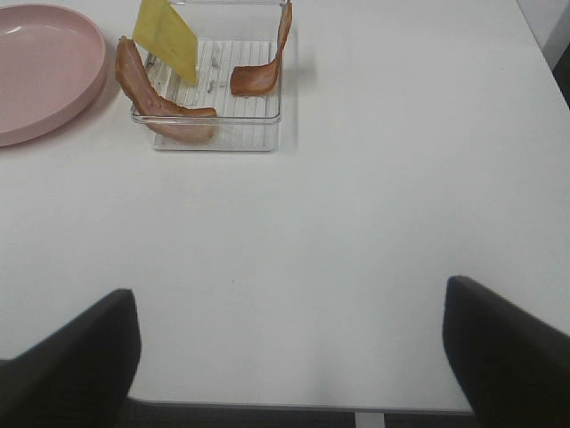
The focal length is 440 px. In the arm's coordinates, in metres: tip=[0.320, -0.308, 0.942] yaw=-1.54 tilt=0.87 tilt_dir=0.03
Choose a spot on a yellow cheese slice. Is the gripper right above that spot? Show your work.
Yellow cheese slice: at (163, 33)
Spot straight below the gripper: (275, 393)
Offset right in the image ≈ -0.115 m
Offset up in the image ≈ 0.334 m
Image right, in the arm's axes = (cos(yaw), sin(yaw)) = (cos(-1.54), sin(-1.54)) = (0.031, -1.000)
Image up, in the arm's axes = (-sin(yaw), cos(yaw)) = (1.000, 0.031)
Move = offset right * image right + offset up * image up = -0.115 * (0.031, -1.000) + 0.334 * (1.000, 0.031) = (0.330, 0.125) m
New position = tip + move = (0.320, -0.308) + (0.330, 0.125) = (0.650, -0.183) m
Distance to move = sqrt(0.330^2 + 0.125^2) = 0.353 m
Lined up (within 0.02 m)? 0.353 >= 0.02, so no
